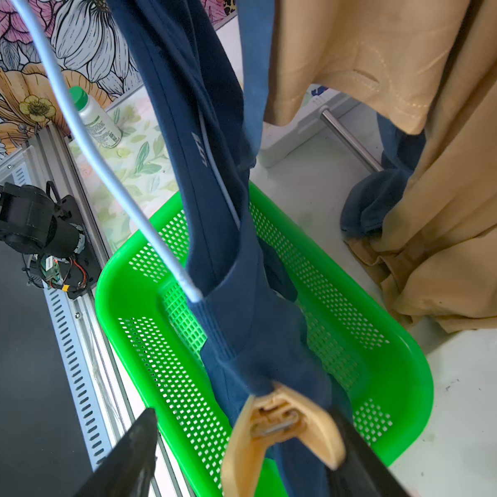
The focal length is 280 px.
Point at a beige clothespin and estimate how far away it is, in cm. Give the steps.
Position in the image: (256, 430)
Opposite edges: (225, 452), (331, 417)
Apparent size = √((331 − 225)² + (452 − 417)²) = 112 px
Real size ≈ 3.6 cm
Depth = focal length × real size / apparent size = 280 × 3.6 / 112 = 9.0 cm
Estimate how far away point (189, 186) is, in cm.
10.5
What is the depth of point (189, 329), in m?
0.428
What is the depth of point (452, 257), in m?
0.307
